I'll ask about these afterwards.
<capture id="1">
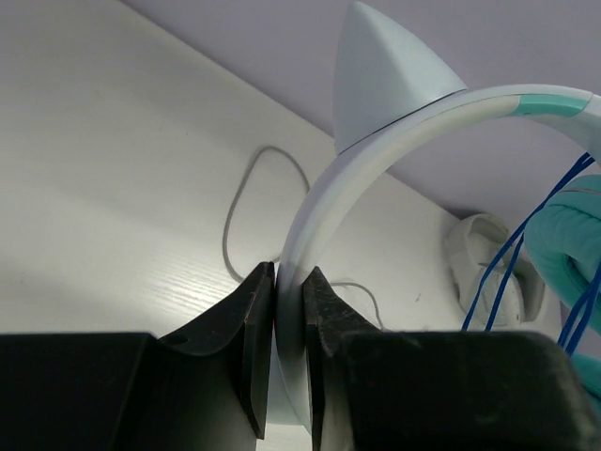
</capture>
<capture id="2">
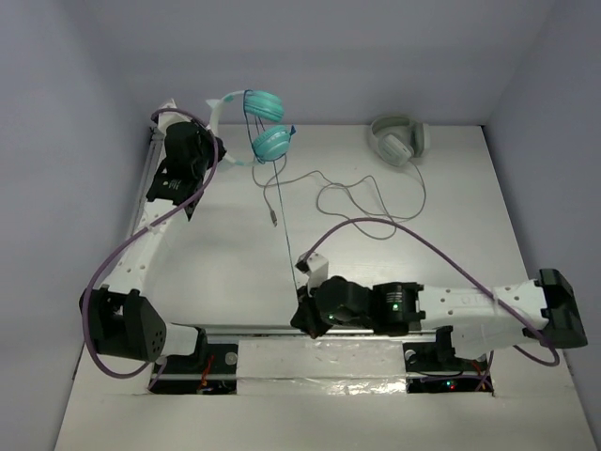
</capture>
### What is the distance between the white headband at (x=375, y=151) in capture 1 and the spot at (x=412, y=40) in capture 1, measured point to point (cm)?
3.9

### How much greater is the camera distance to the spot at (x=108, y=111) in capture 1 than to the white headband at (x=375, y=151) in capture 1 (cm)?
28.6

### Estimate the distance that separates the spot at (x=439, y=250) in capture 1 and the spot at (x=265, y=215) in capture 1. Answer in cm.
34.0

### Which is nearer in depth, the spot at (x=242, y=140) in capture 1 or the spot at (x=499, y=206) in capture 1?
spot at (x=242, y=140) in capture 1

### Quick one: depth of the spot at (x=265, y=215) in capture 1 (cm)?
47.3

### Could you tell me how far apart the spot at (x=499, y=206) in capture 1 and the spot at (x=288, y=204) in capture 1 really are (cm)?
40.3

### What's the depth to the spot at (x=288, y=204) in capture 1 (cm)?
49.6

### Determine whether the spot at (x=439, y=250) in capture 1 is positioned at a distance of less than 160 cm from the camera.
yes

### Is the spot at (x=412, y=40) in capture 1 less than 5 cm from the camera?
no

